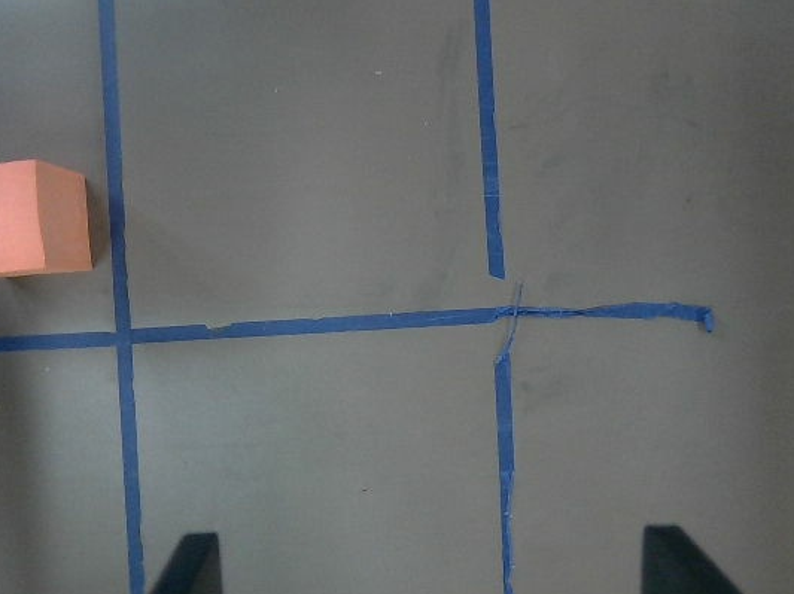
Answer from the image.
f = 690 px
### gripper has to go right for the orange block at column 12, row 216? True or false?
False.

### Still short of the orange block at column 12, row 216 after the jaws advance 0.2 m straight ahead? True or false?
True.

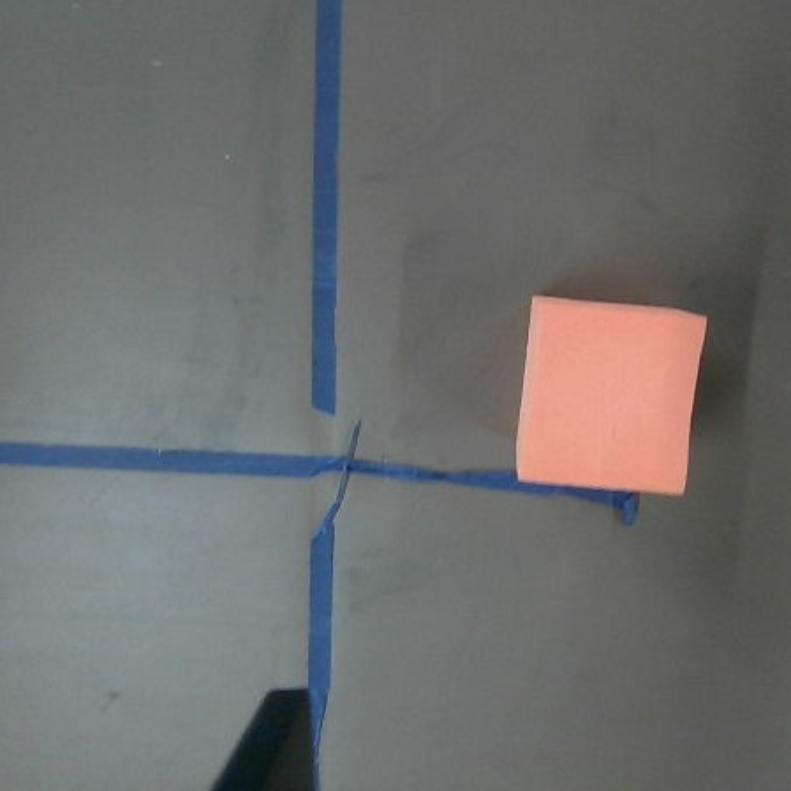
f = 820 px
### gripper has to go right for the orange block at column 610, row 376? True or false?
True.

### Still short of the orange block at column 610, row 376 after the jaws advance 0.2 m straight ahead? True or false?
False.

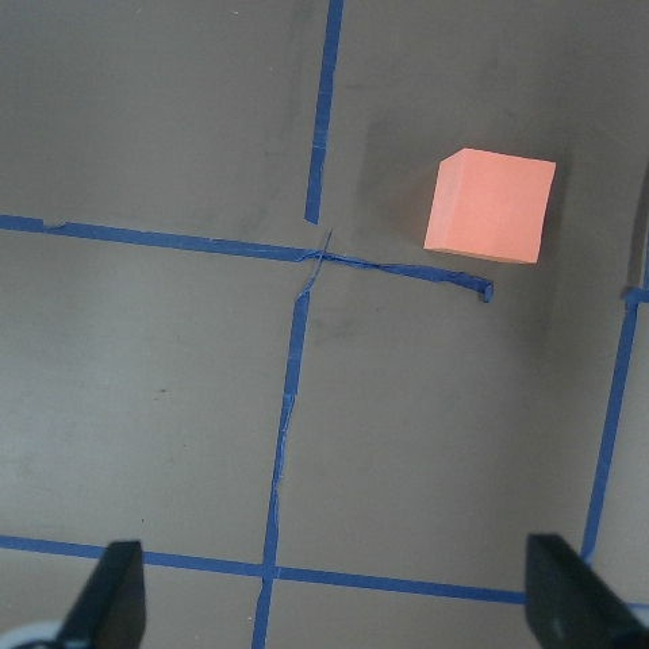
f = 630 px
### gripper has to go right for the orange block at column 490, row 195? True or false?
True.

### Still short of the orange block at column 490, row 195 after the jaws advance 0.6 m straight ahead? True or false?
False.

